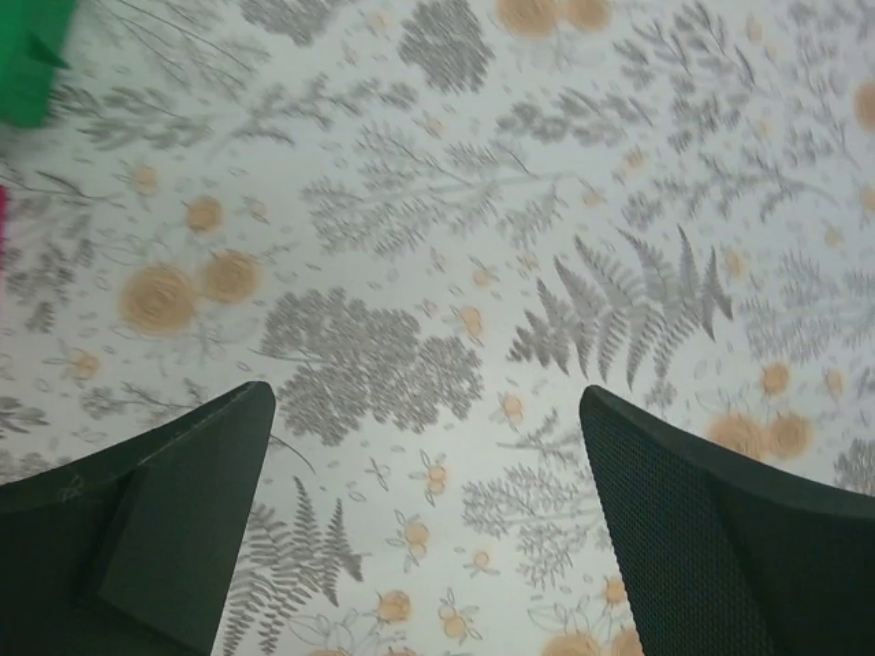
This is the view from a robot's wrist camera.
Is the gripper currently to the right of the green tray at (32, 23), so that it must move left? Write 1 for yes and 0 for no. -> 1
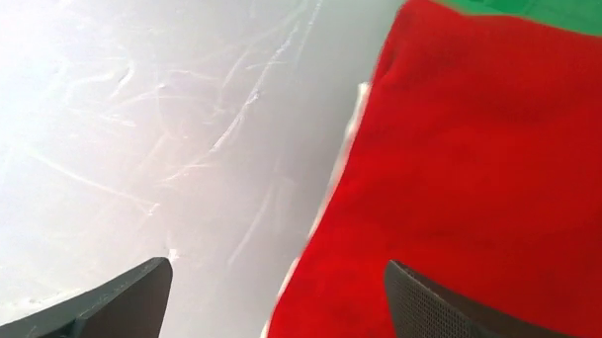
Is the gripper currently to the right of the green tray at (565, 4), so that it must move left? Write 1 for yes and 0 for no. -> 0
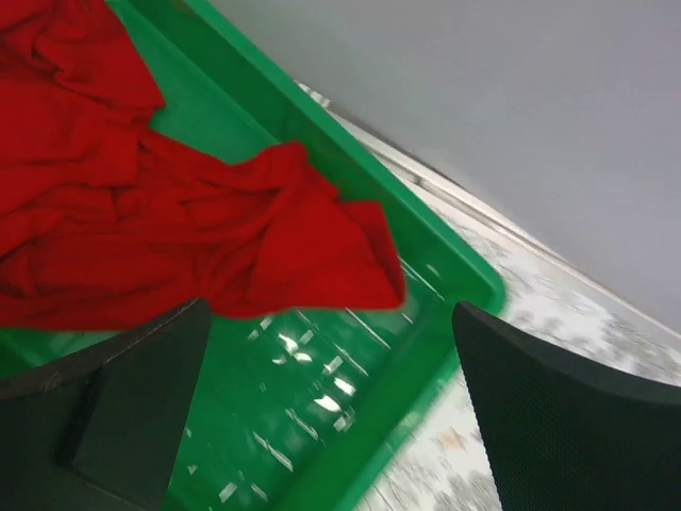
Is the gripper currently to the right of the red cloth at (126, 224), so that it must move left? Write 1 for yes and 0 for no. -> 1
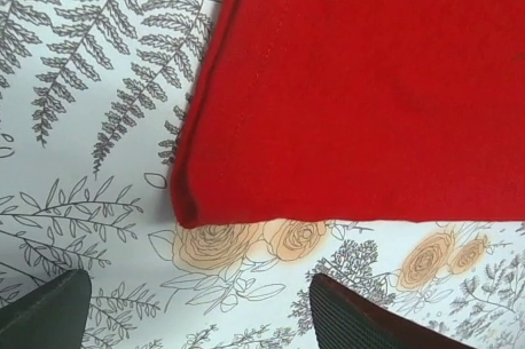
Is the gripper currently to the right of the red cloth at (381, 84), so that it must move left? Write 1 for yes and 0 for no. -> 0
